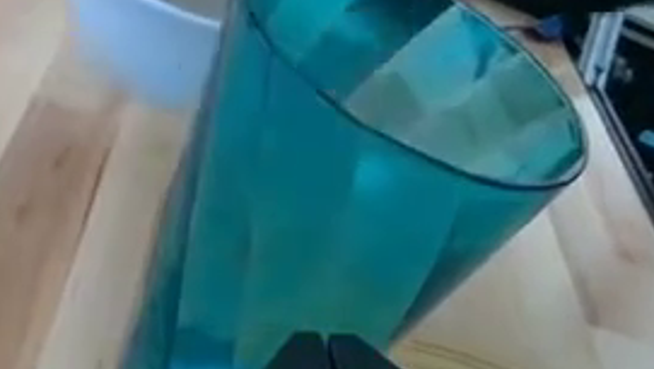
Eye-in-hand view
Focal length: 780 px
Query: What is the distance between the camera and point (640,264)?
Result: About 51.4 cm
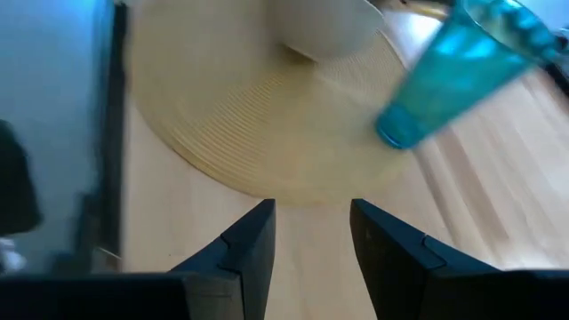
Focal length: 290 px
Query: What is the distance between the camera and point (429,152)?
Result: About 36.4 cm
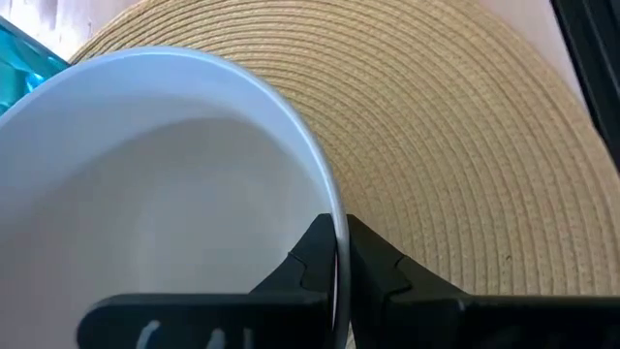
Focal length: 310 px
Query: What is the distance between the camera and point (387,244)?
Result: About 8.1 cm
